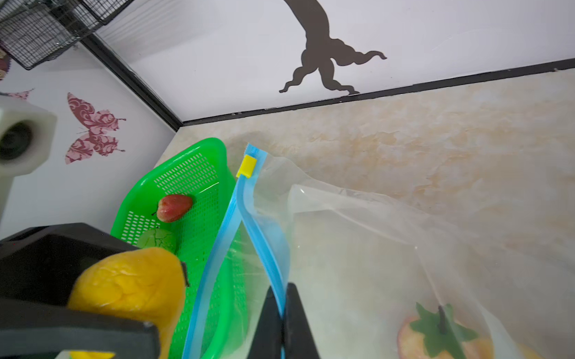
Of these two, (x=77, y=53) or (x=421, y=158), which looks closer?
(x=421, y=158)

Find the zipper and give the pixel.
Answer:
(264,240)

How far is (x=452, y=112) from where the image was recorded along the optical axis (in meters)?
0.37

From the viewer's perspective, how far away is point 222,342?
0.25m

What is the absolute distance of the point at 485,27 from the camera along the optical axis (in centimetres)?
36.1

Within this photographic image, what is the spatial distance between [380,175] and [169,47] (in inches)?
23.18

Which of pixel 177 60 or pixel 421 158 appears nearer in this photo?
pixel 421 158

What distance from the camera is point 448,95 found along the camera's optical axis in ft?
1.28

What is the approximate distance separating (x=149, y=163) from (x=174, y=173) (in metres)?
0.34

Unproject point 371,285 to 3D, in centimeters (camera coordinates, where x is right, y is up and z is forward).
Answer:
(10.4, -12.3, 30.3)

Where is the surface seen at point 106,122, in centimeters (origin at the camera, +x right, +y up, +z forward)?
(-53.6, 16.0, 66.5)

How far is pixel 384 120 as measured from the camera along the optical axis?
1.384 ft

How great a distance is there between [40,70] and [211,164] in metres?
0.49

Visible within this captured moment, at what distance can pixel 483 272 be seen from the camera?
262 mm

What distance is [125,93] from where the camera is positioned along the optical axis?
703 mm

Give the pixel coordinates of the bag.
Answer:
(373, 240)

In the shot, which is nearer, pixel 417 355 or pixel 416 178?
pixel 417 355

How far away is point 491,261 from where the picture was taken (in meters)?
0.26

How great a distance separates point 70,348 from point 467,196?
38.2 cm
